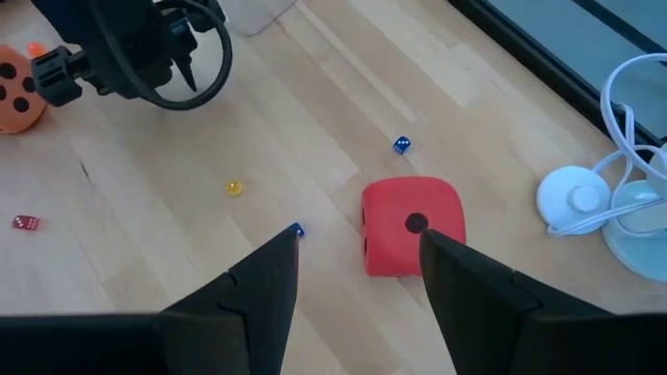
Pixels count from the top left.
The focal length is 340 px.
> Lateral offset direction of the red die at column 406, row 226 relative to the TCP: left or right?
right
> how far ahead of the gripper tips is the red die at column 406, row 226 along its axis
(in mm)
147 mm
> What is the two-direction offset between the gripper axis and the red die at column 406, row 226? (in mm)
right by 50 mm, then down by 70 mm
